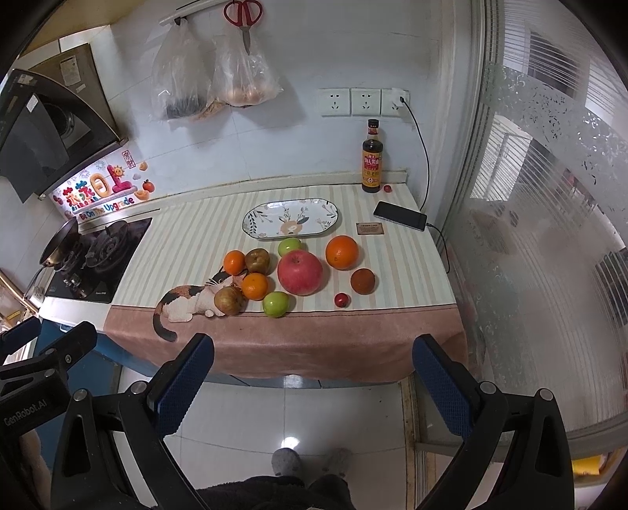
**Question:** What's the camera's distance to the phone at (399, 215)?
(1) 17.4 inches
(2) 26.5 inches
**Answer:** 2

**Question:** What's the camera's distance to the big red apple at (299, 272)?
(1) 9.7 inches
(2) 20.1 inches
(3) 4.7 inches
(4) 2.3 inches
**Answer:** 2

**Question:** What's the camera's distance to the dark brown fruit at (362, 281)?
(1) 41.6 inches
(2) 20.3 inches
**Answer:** 2

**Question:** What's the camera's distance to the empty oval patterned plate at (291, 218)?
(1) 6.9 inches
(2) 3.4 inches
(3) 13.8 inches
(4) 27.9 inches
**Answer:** 4

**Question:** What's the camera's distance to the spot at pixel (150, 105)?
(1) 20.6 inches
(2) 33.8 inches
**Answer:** 1

